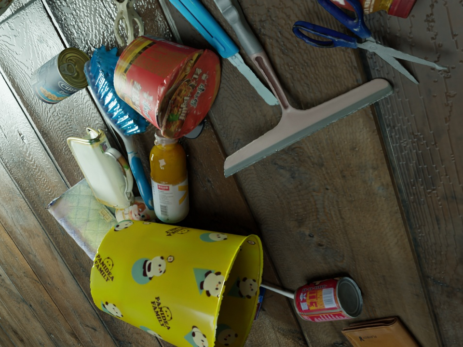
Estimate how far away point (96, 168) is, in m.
0.842
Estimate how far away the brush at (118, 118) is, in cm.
80.6
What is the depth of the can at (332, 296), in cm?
74.6
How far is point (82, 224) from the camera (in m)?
0.938
